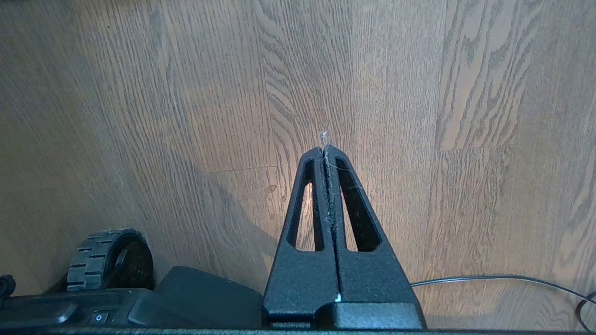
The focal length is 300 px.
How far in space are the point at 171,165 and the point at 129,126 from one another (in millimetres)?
84

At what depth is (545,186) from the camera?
19.44 inches

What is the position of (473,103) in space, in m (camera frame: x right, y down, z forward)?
(0.255, -0.098, 0.434)

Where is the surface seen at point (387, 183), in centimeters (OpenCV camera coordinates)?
(14.3, 2.0, 48.6)

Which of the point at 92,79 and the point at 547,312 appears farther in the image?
the point at 547,312

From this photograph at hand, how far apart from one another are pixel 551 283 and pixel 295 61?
64.0 centimetres

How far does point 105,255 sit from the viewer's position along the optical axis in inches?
17.21

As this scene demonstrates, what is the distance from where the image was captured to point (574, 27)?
0.397 meters

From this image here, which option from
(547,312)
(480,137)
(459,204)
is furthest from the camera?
(547,312)

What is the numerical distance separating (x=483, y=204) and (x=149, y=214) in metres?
0.571

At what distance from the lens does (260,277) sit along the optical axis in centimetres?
57.3

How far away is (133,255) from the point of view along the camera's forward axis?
19.20 inches

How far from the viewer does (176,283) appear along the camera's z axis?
0.492 metres

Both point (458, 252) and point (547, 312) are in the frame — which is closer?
point (458, 252)

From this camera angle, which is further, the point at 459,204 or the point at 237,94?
the point at 459,204

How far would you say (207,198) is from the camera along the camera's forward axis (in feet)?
1.662

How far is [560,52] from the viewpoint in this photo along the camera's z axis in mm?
409

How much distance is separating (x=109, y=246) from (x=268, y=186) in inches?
10.03

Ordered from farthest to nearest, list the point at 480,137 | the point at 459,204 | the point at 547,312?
the point at 547,312 > the point at 459,204 > the point at 480,137

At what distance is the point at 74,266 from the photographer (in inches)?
16.95

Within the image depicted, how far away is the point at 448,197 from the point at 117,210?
56.4 cm

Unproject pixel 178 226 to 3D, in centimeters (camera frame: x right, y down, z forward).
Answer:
(-21.4, 10.0, 53.1)

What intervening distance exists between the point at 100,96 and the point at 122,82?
43 millimetres
